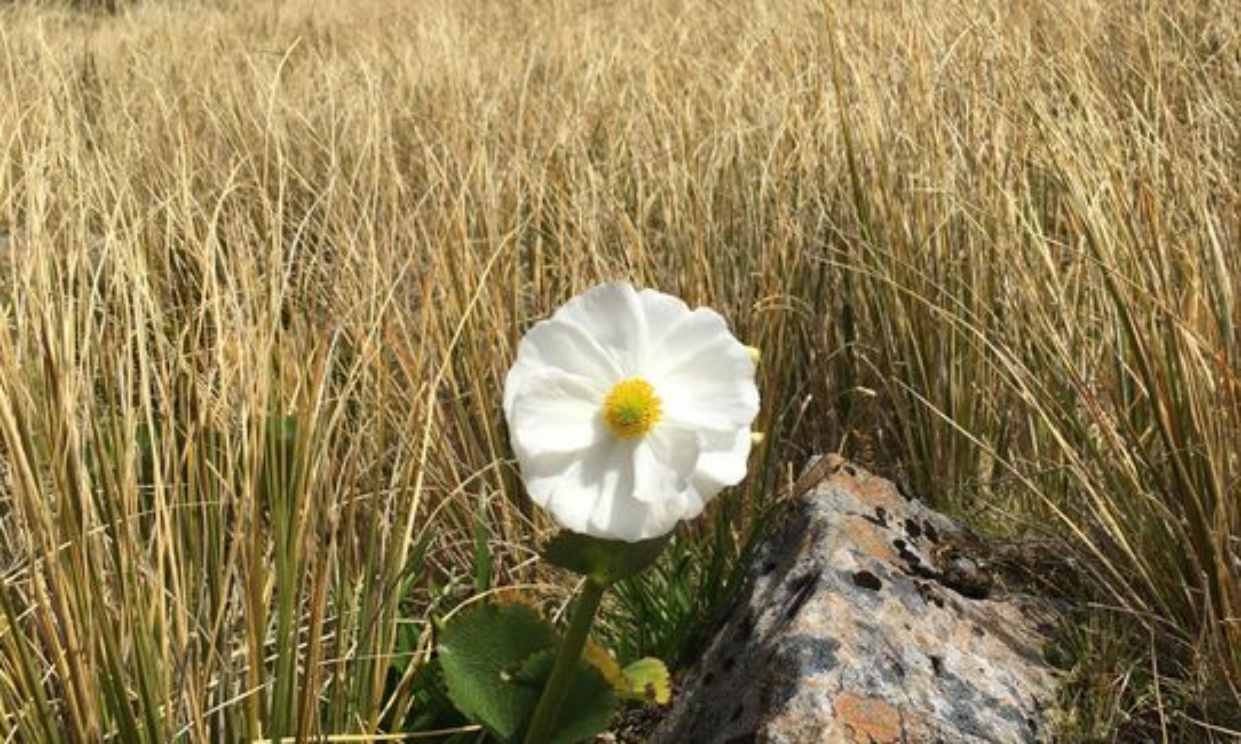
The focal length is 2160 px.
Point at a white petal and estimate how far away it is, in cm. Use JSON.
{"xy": [704, 376], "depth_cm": 47.3}
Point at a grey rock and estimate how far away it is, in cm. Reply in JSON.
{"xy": [868, 632], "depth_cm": 57.6}
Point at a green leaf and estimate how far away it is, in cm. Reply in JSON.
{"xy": [493, 665], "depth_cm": 57.3}
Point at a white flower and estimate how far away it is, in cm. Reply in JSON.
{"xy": [630, 410], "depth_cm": 46.3}
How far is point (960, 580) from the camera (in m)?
0.631
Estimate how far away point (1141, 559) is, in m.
0.635
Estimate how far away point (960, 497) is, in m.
0.747
